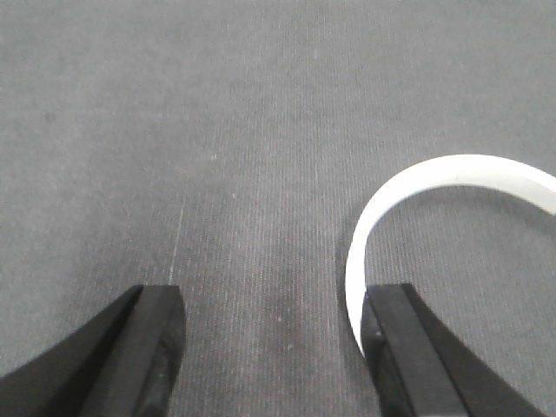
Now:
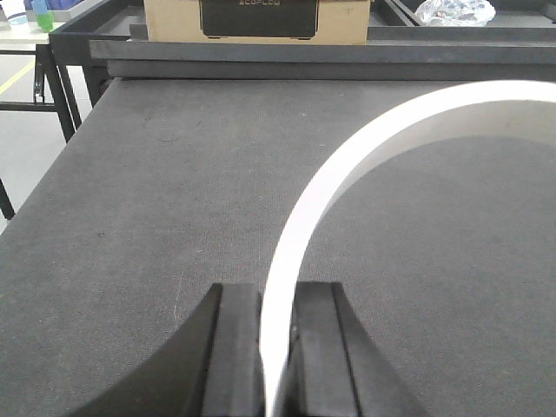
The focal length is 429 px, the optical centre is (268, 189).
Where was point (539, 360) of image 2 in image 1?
out of view
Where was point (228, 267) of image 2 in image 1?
[262, 191]
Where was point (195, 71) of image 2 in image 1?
out of view
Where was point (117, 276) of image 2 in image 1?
[75, 202]
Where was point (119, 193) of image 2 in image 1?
[80, 37]
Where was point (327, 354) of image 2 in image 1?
moved
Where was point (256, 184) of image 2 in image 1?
[309, 26]
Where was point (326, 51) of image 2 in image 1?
out of view
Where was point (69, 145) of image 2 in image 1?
out of view
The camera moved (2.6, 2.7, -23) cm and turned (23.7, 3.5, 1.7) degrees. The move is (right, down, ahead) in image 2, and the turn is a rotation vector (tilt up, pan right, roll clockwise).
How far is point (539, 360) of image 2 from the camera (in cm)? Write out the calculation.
Match in image 1: out of view, so can't triangulate
Depth ≈ 39.5 cm
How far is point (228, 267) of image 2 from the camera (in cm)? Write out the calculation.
Match in image 1: (262, 191)
Lens distortion: small
With the camera's turn undone = (262, 191) rotated by (-23.7, -3.5, -1.7) degrees = (236, 381)
Parallax in y = 381 - 267 = 114 px
Pixels from centre = 381 - 189 = 192 px
Depth = (focal length * move down - pixels from centre * move ahead) / parallax = (429 * 2.7 - 192 * (-23)) / 114 = (1158.3 - (-4416)) / 114 = 5574.3 / 114 = 48.9 cm
